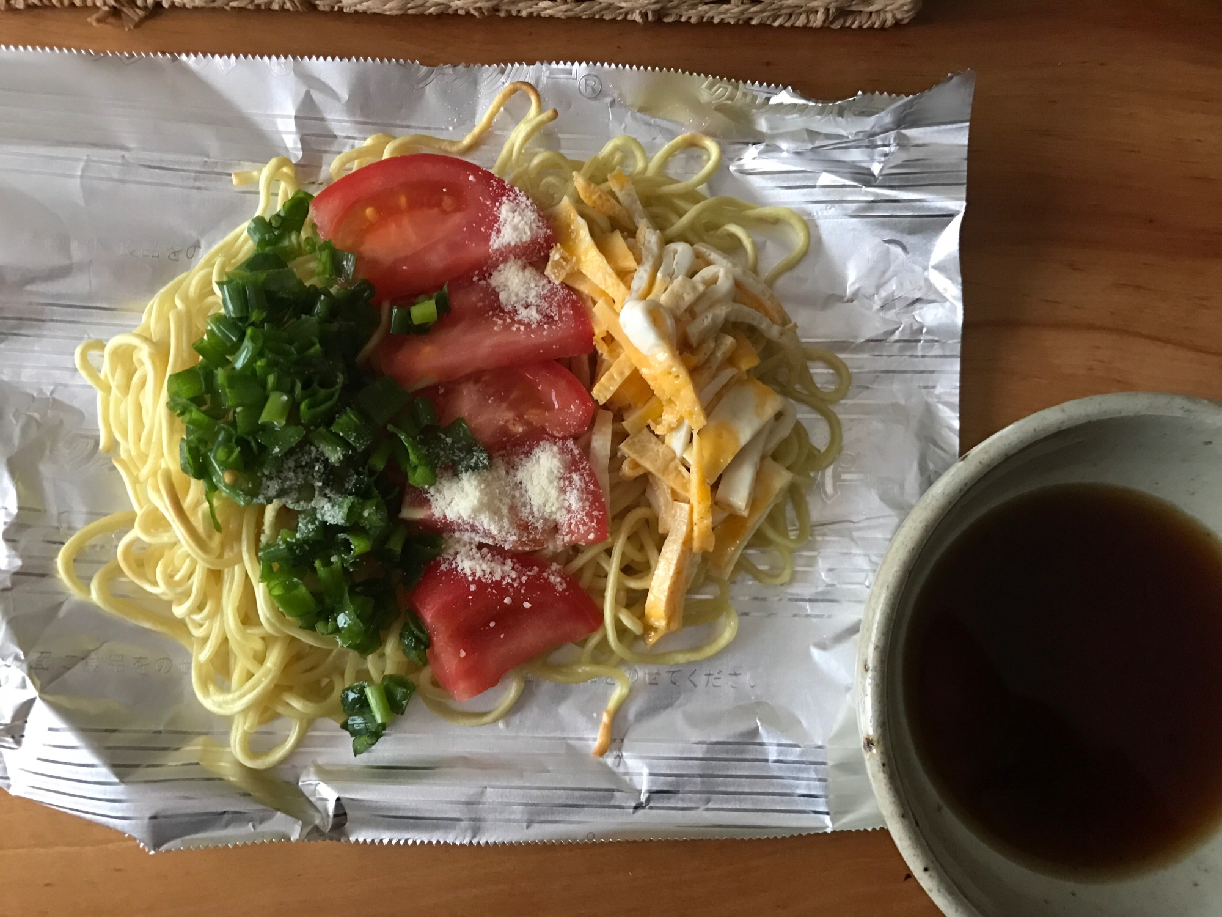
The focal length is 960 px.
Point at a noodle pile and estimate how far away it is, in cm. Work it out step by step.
Pixel: (228, 560)
Opposite edges: (76, 590), (790, 334)
Span in pixels = sqrt((790 - 76)^2 + (590 - 334)^2) = 759 px
Physical span ≈ 20.1 cm
Depth = focal length * physical span / span in pixels = 960 * 20.1 / 759 = 25.4 cm
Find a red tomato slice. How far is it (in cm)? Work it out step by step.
Pixel: (428, 221)
Opposite edges: (310, 214), (550, 228)
Span in pixels = sqrt((550 - 310)^2 + (228 - 214)^2) = 240 px
Physical span ≈ 6.1 cm
Depth = focal length * physical span / span in pixels = 960 * 6.1 / 240 = 24.4 cm
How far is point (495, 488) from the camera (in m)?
0.237
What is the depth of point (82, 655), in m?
0.251
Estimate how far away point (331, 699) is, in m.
0.253
